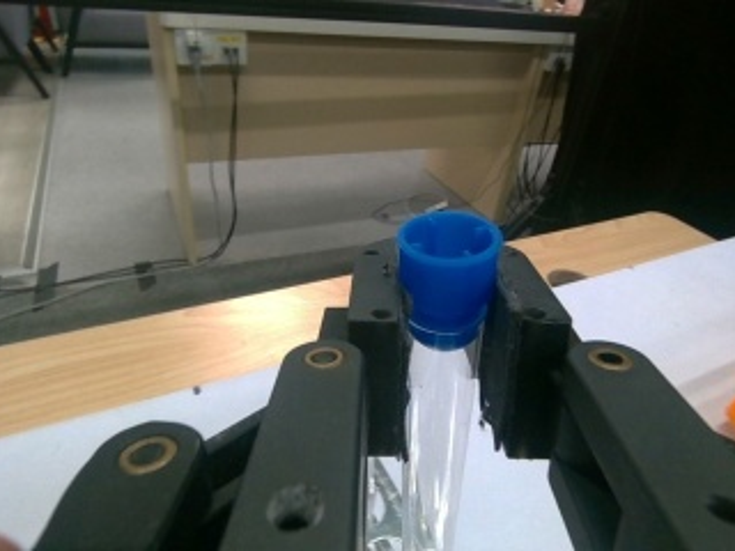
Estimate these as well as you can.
Could you figure out which of the surface at (331, 400) and the surface at (490, 111) is farther away? the surface at (490, 111)
For this photo, is the surface at (375, 363) or the surface at (42, 359) closer to the camera? the surface at (375, 363)
How far is the surface at (42, 359) from the surface at (375, 363)? 338 mm
nearer the camera? the surface at (97, 166) or the surface at (703, 439) the surface at (703, 439)
